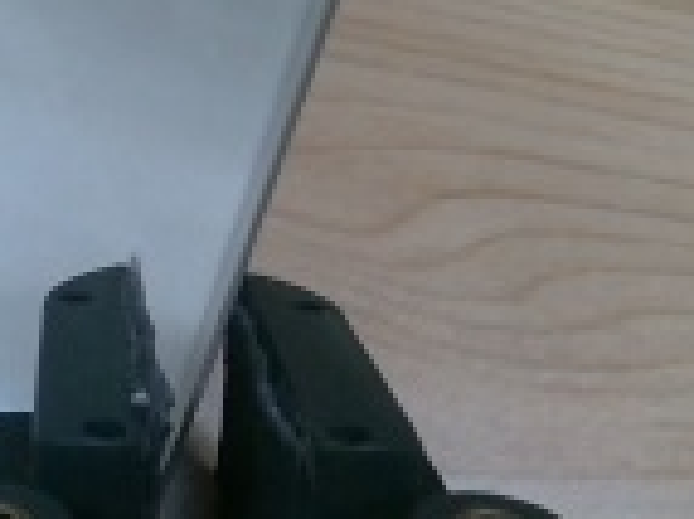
[request] What distance separates the surface at [109, 138] from the camera?
[reply] about 4.9 inches
[request] What distance separates the surface at [444, 274] from the camera?
[reply] about 5.3 inches
[request] What distance separates the surface at [36, 128] from the camera?
[reply] about 4.8 inches
[request] What distance separates the surface at [478, 244] from the camera?
[reply] about 5.5 inches
[request] What distance separates the surface at [638, 104] from the camera?
[reply] about 6.3 inches
